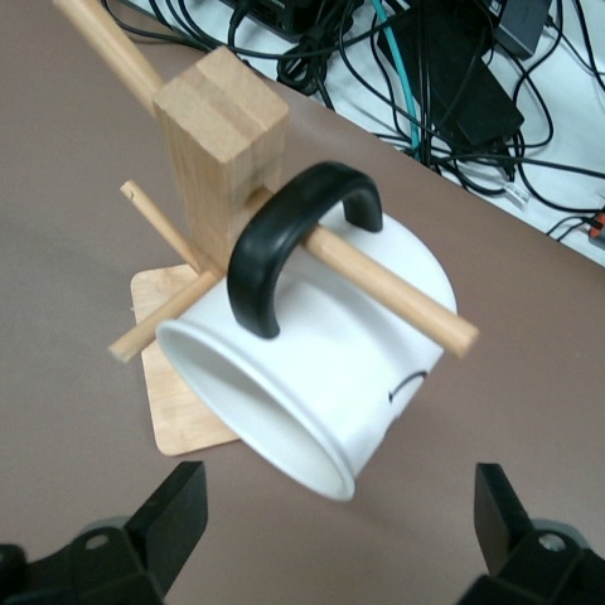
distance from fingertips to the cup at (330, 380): 4 cm.
